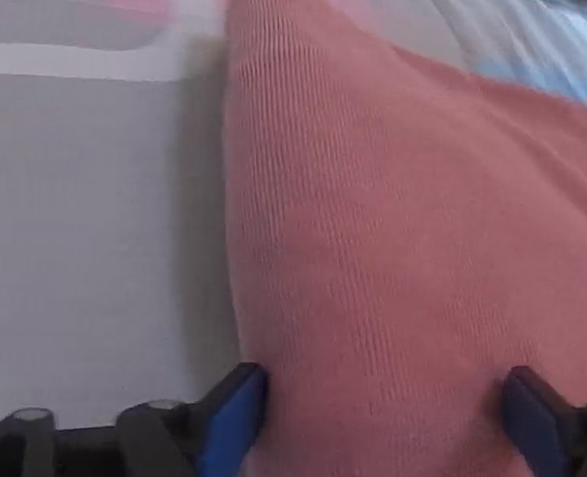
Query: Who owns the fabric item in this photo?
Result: The photo doesn't show who owns it, so I can't tell.
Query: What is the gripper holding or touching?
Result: Its blue-tipped fingers appear to be at either side of the pink fabric, but I can't tell whether they are gripping it.
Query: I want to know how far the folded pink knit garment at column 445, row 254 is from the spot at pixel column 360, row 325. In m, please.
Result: 0.039 meters
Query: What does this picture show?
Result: A close view of a dusty pink ribbed fabric item on a pale grey surface, with dark and blue gripper parts at the bottom edge.
